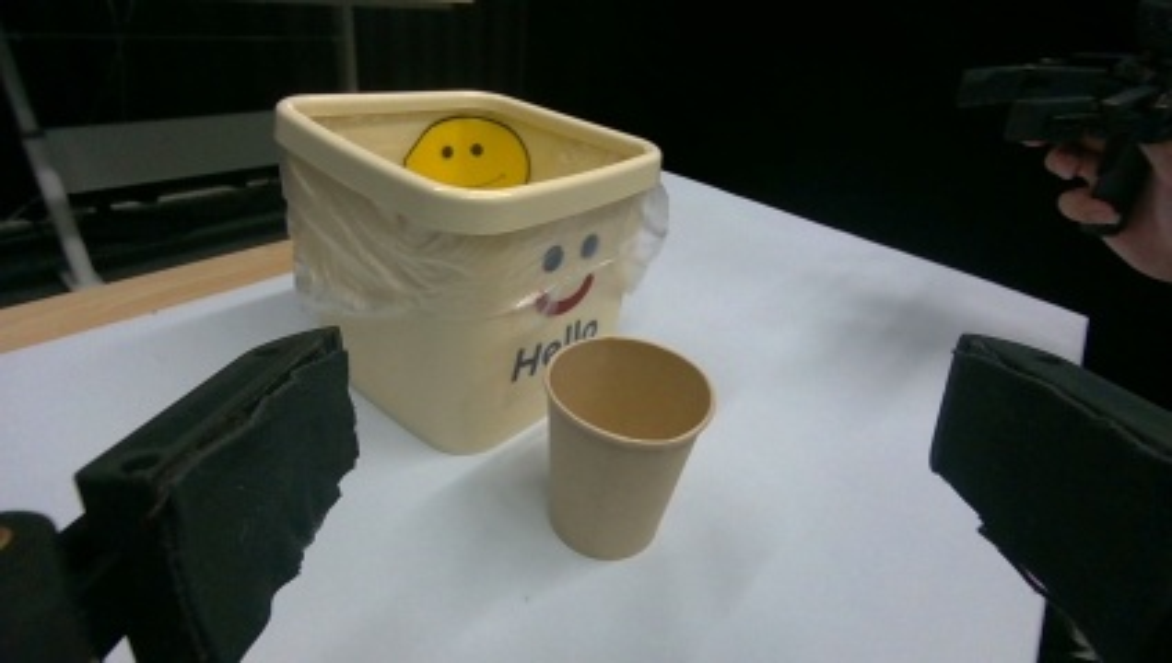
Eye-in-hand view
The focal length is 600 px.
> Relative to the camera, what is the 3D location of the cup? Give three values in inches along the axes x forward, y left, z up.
(11.8, -0.9, -1.4)
